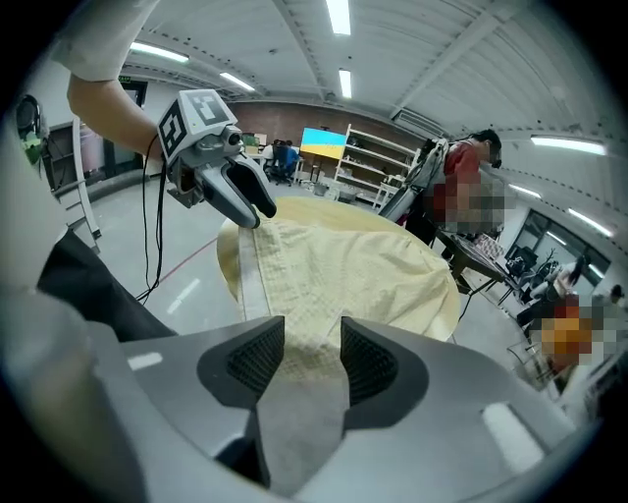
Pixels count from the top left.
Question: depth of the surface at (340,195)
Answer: That's 3677 mm.

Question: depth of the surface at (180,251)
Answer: That's 1080 mm.

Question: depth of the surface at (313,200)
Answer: That's 537 mm.

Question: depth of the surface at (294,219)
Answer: That's 394 mm.

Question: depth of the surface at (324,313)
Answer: That's 161 mm.

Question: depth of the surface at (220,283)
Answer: That's 978 mm.

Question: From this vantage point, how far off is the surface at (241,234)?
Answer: 215 mm from the camera.

